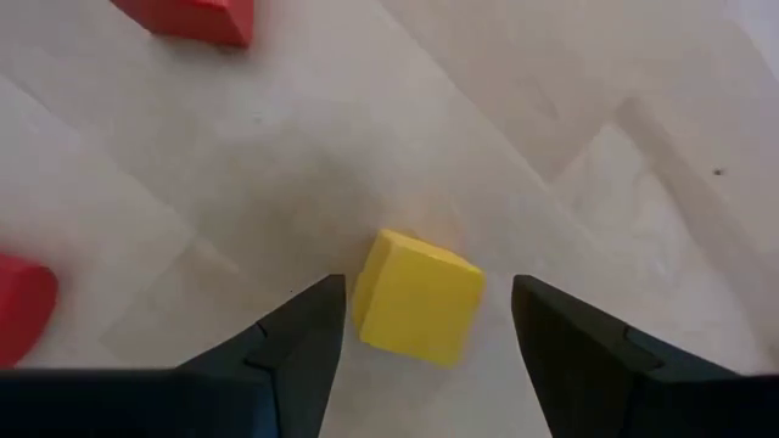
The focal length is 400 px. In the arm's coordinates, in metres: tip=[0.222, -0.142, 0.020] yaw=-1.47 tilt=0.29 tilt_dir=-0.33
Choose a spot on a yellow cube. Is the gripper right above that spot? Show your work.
Yellow cube: at (416, 298)
Spot straight below the gripper: (427, 287)
Offset right in the picture ≈ -0.003 m
Offset up in the picture ≈ -0.004 m
Picture right, in the arm's axes = (cos(yaw), sin(yaw)) = (cos(-1.47), sin(-1.47)) = (0.101, -0.995)
Picture up, in the arm's axes = (-sin(yaw), cos(yaw)) = (0.995, 0.101)
Move = offset right * picture right + offset up * picture up = -0.003 * (0.101, -0.995) + (-0.004) * (0.995, 0.101) = (-0.004, 0.003) m
Target = tip + move = (0.222, -0.142) + (-0.004, 0.003) = (0.218, -0.139) m
Distance to move = sqrt((-0.004)^2 + 0.003^2) = 0.005 m
Lined up (within 0.02 m)? 0.005 < 0.02, so yes
